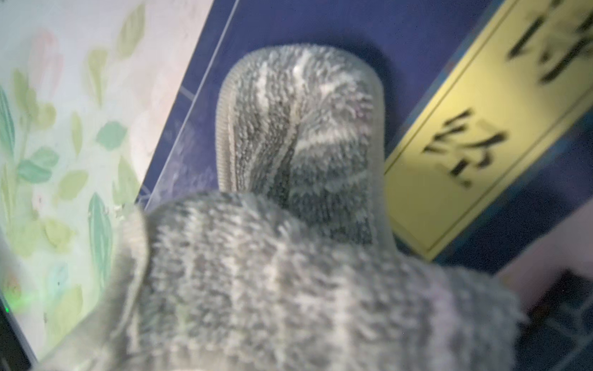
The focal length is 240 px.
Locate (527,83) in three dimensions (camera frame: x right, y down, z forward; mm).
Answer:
(68, -28, 73)

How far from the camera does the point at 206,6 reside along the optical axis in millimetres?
111

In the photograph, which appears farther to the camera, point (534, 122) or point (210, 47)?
point (210, 47)

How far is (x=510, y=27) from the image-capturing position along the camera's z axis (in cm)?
7.4

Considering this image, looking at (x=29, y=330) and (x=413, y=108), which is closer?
(x=413, y=108)

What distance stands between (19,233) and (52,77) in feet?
0.40

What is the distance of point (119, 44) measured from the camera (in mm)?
132

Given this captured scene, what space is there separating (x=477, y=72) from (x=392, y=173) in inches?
1.47

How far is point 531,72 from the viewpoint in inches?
2.87

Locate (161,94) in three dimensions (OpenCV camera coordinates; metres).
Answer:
(-0.070, -0.043, 0.124)

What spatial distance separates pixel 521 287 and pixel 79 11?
0.24 meters

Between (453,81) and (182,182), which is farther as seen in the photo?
(182,182)

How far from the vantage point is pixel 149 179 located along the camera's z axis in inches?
5.17

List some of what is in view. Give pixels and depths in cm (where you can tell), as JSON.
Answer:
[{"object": "cloth", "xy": [302, 129]}, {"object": "blue cover", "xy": [321, 15], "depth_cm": 9.2}]

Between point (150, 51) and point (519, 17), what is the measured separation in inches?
5.91

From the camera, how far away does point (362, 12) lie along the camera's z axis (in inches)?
3.42

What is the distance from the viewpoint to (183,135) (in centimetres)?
12.1

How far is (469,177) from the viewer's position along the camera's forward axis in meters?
0.08
